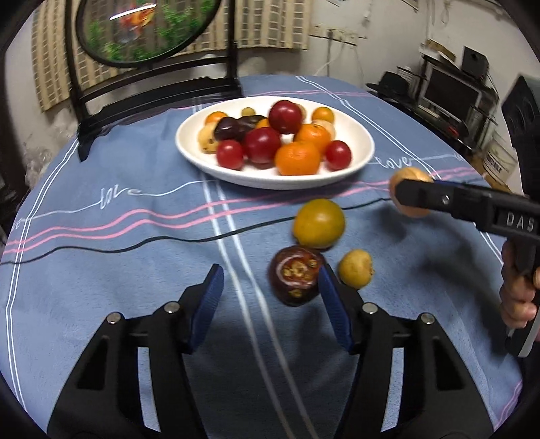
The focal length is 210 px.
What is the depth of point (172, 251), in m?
0.15
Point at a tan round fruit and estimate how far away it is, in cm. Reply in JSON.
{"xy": [355, 268], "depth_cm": 13.1}
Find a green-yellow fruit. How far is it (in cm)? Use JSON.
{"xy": [319, 223], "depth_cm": 14.7}
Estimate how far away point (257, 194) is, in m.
0.20
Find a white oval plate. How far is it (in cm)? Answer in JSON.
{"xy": [349, 130], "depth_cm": 27.7}
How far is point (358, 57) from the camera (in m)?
0.94
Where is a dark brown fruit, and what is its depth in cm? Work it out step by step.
Location: (293, 270)
Opposite edges: (288, 305), (301, 245)
Apparent size = √((301 − 288)² + (305 − 245)²) = 61 px
Actual size ≈ 4.2 cm
Depth = focal length × actual size ÷ apparent size = 210 × 4.2 ÷ 61 = 14.5 cm
